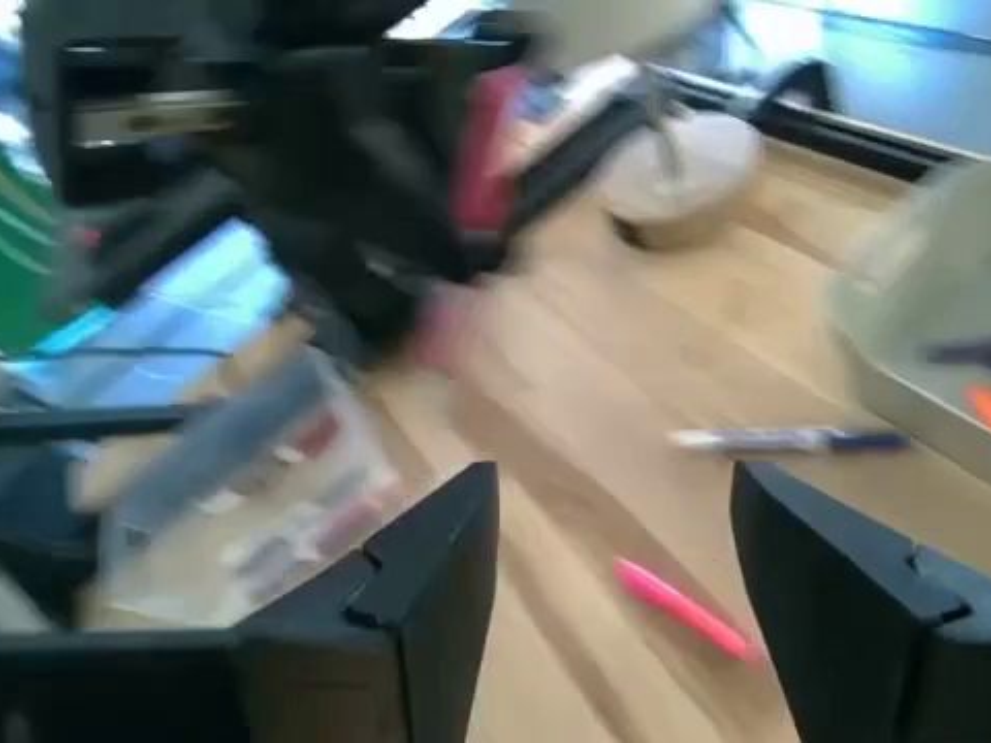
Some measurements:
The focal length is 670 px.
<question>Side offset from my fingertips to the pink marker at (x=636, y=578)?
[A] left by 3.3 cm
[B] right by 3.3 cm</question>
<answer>[B]</answer>
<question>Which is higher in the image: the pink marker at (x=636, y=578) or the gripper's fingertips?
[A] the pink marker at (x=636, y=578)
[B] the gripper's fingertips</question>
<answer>[B]</answer>
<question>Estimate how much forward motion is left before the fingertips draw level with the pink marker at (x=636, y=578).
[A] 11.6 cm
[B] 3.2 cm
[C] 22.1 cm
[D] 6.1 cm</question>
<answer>[C]</answer>
